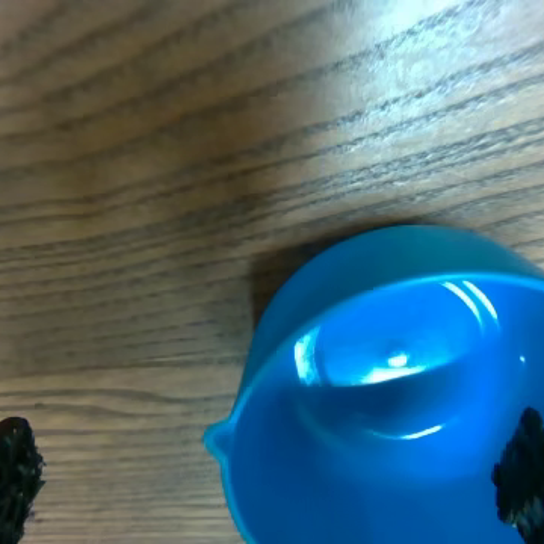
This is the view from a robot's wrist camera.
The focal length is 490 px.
(1) Determine how far the end effector tips are from the blue bowl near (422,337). Use m.
Solution: 0.059 m
